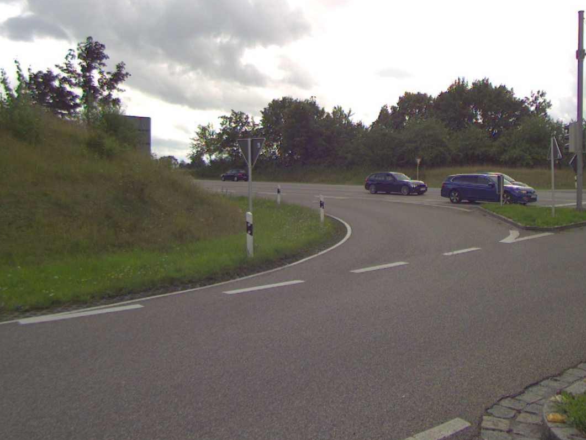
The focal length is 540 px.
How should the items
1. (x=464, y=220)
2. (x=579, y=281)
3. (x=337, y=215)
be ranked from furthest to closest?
(x=337, y=215) > (x=464, y=220) > (x=579, y=281)

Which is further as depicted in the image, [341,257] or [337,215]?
[337,215]

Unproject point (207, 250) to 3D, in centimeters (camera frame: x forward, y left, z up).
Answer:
(1231, 189, -65)

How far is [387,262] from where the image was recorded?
10782 millimetres

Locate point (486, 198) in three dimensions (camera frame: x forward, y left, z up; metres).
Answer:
(24.23, -8.83, 0.95)

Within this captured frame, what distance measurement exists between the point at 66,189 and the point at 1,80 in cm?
516

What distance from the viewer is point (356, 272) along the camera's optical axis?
9.73 meters

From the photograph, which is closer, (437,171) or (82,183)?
(82,183)

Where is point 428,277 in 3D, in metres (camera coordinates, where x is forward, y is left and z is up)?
(9.08, -2.28, -0.92)

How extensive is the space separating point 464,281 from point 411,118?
5617 centimetres

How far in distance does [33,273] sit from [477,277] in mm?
7694

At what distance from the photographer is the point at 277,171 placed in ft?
243

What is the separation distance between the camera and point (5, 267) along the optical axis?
33.7ft

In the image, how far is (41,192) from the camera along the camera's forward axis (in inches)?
547

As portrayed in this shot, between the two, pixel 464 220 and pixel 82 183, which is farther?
pixel 464 220

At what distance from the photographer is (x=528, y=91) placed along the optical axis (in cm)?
7360

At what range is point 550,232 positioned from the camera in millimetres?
14839

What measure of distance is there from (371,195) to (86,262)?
69.3 feet

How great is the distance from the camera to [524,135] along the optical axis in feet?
195

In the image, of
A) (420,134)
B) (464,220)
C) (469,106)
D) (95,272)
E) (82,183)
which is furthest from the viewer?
(469,106)

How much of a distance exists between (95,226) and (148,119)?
32137mm

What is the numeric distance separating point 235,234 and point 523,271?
29.9 ft

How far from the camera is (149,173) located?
19.3m
